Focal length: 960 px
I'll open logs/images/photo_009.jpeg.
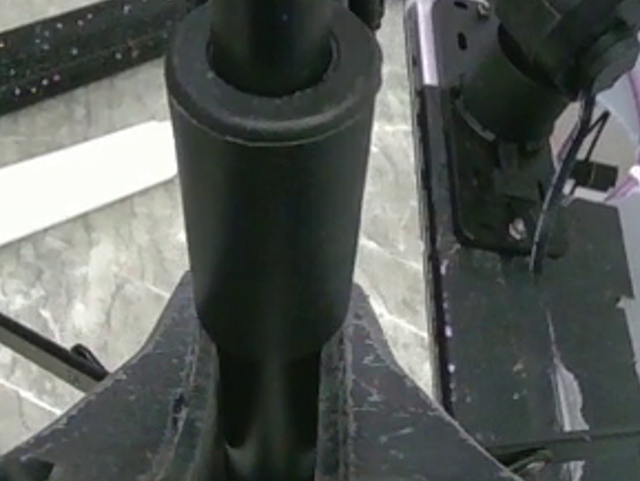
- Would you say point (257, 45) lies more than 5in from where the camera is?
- nope
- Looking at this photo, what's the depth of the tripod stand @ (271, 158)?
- about 3.2in
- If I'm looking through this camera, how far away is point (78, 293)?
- about 17.8in
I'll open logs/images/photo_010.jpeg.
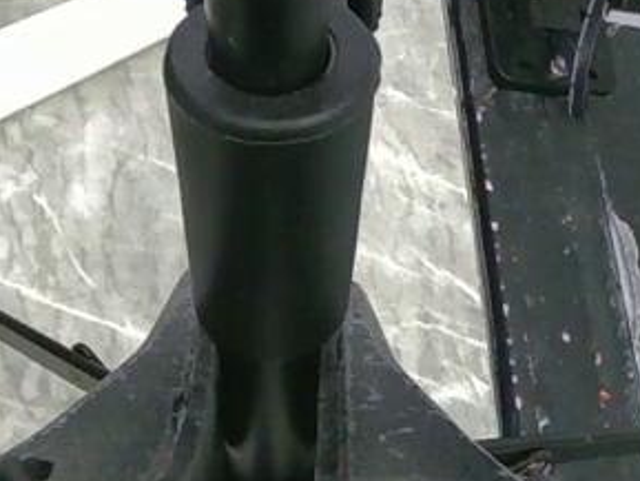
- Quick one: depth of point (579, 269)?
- about 17.6in
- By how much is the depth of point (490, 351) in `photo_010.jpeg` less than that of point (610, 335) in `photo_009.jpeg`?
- 4.3in
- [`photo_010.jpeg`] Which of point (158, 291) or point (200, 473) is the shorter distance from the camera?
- point (200, 473)
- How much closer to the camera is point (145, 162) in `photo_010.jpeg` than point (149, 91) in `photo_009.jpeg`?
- 4.6in
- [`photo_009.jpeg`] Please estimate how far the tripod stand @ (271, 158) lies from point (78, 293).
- about 15.3in
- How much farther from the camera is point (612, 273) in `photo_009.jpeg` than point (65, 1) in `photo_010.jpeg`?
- 5.1in
